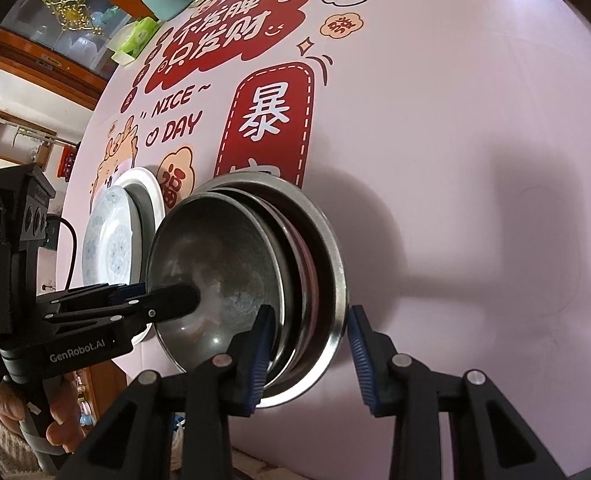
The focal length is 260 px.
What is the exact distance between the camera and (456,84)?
0.155 m

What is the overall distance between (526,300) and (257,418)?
241 millimetres

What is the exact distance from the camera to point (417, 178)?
16.3 cm

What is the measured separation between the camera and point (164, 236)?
0.149 metres

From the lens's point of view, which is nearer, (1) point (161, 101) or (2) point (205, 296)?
(2) point (205, 296)

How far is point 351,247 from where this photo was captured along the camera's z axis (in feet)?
0.580

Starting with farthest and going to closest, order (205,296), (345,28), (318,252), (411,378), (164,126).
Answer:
(164,126), (345,28), (205,296), (318,252), (411,378)

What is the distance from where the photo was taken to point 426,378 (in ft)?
0.201

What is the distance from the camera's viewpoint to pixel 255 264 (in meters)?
0.138

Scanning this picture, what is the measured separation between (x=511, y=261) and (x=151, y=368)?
0.380m

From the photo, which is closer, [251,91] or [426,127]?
[426,127]

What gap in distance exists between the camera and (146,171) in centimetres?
26.4

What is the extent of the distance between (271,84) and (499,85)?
22.5 cm

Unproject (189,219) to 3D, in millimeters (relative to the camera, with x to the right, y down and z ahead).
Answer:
(-64, -12, 145)

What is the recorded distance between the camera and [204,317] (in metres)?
0.149

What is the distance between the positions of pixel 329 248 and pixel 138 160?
0.336 meters

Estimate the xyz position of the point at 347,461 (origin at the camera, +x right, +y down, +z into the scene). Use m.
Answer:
(0.040, 0.187, 0.151)

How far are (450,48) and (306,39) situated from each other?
0.157 m

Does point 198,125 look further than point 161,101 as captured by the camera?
No

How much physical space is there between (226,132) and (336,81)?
0.121 metres

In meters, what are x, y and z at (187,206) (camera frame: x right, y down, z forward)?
(-0.063, -0.020, 0.139)

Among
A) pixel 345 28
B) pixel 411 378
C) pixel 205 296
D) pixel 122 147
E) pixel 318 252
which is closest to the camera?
pixel 411 378

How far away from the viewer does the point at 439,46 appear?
0.536ft
